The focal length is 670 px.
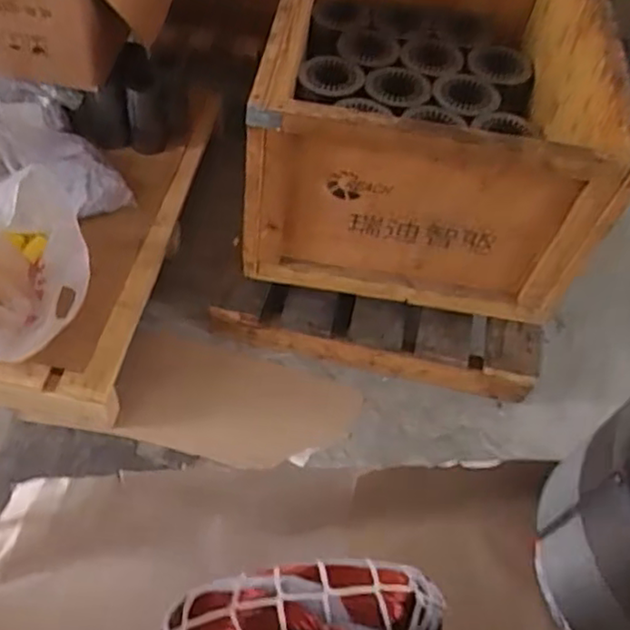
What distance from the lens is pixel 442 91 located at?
5.125 feet

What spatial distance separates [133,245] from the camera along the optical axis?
1.53 m

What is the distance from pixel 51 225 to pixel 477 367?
91.3 cm

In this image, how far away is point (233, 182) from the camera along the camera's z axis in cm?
160.1

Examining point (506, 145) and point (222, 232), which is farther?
point (222, 232)

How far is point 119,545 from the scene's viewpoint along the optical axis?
1.337 feet

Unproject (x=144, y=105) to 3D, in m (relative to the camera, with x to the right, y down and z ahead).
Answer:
(-0.411, -0.507, 1.582)

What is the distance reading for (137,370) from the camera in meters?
1.53

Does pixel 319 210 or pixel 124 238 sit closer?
pixel 319 210

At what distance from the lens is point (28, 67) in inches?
58.25

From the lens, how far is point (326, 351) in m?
1.47

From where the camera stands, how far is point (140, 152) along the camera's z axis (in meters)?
1.66

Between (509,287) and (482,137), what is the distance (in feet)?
1.18

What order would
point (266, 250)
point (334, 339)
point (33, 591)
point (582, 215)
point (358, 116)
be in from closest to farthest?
point (33, 591), point (358, 116), point (582, 215), point (266, 250), point (334, 339)

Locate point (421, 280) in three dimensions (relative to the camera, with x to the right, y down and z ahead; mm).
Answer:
(208, -67, 1325)

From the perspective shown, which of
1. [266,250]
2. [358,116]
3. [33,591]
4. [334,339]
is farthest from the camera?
[334,339]

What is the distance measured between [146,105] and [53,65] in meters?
0.23

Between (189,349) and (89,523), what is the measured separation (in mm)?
1153

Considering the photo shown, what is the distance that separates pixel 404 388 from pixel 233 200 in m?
0.59

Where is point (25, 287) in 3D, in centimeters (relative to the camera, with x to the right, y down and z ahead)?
(-56.5, -5.4, 128.2)

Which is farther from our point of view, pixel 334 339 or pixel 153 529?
pixel 334 339

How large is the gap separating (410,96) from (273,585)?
1.40m

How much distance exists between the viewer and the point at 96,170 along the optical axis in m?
1.54
